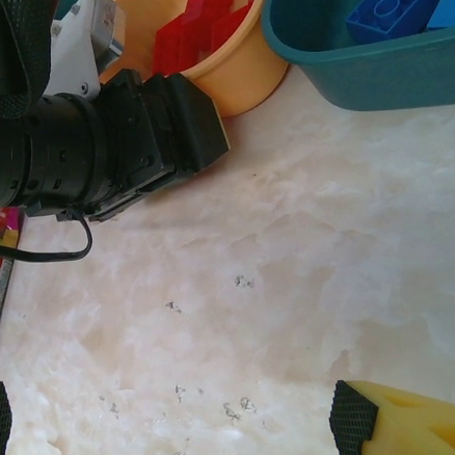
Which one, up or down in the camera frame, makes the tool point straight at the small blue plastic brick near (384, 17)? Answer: Up.
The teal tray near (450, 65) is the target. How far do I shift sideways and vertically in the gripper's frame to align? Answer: Right by 11.9 cm; up by 6.7 cm.
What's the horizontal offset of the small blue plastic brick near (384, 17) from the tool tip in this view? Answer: Right by 11.9 cm.
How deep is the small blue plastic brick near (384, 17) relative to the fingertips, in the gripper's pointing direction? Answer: 18.8 cm.
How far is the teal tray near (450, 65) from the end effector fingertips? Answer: 18.1 cm.
